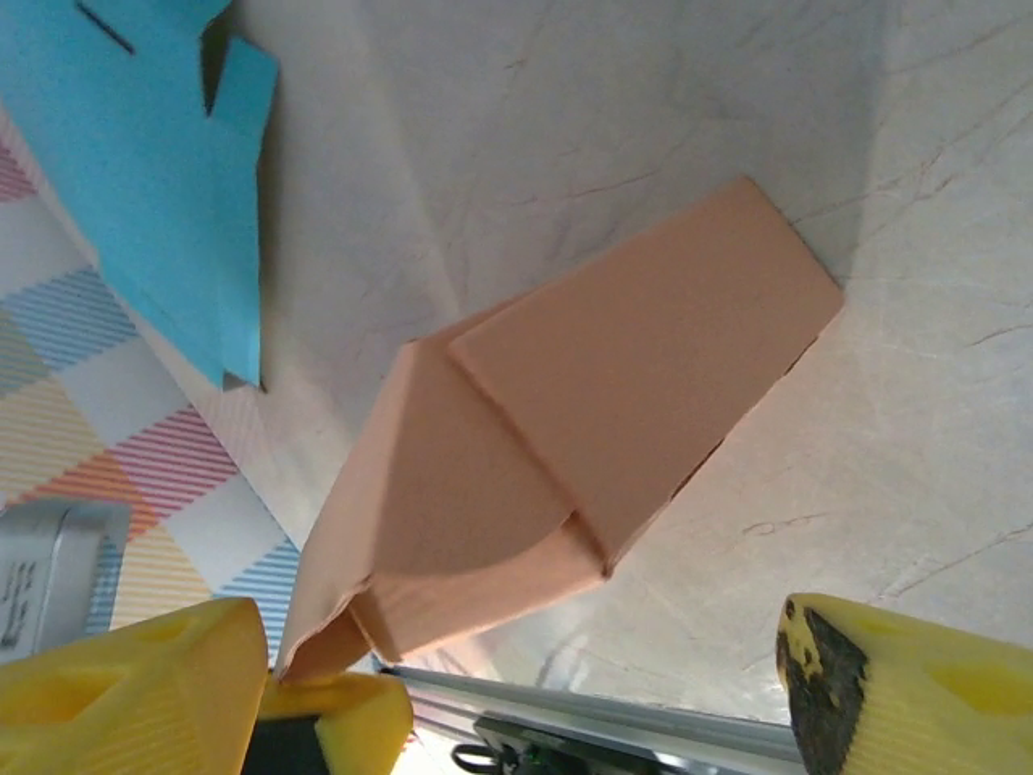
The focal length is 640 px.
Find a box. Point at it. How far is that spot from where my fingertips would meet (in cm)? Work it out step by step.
Where the fingertips would meet: pixel (519, 629), depth ≈ 9.3 cm
Box: pixel (596, 404), depth ≈ 10.7 cm
Ahead = object depth − fingertip depth = 10.7 − 9.3 = 1.4 cm
Right of the fingertips ≈ 1.3 cm
Down from the fingertips ≈ -3.3 cm
Distance = √(ahead² + right² + down²) = √(1.4² + 1.3² + (-3.3)²) = 3.8 cm
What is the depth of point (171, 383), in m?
0.656
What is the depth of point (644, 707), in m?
0.322
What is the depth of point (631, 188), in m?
0.177
